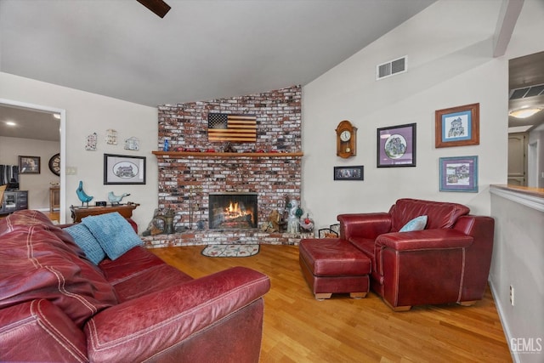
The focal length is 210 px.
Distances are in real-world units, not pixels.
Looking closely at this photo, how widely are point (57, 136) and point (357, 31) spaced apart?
825 centimetres

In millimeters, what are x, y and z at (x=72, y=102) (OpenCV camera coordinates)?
(-2918, -1157, 3074)

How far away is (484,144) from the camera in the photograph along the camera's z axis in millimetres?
2322

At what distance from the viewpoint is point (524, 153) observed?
16.4ft

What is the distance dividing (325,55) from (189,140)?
2725mm

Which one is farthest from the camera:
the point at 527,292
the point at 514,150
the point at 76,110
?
the point at 514,150

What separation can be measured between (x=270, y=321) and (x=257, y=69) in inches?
128

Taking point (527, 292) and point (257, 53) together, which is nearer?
point (527, 292)

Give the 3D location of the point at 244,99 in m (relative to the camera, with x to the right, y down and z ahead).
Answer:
(-0.53, -1.57, 4.00)

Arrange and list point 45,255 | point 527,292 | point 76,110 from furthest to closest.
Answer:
point 76,110 → point 527,292 → point 45,255

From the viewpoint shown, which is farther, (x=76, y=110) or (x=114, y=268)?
(x=76, y=110)

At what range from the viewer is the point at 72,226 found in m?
1.71

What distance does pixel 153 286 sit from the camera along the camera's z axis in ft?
4.41

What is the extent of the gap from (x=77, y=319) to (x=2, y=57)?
3.49 metres

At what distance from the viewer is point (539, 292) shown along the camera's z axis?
107cm

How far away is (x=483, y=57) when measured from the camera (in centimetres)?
232

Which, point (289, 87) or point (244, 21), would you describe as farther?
point (289, 87)

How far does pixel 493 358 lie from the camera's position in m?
1.33

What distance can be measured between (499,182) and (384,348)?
2.19 metres

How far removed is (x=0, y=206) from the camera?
4770 millimetres

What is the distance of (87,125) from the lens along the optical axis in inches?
126

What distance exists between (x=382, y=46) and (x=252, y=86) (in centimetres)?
208

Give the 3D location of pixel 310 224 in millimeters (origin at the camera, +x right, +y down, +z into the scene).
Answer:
(660, 740, 3584)
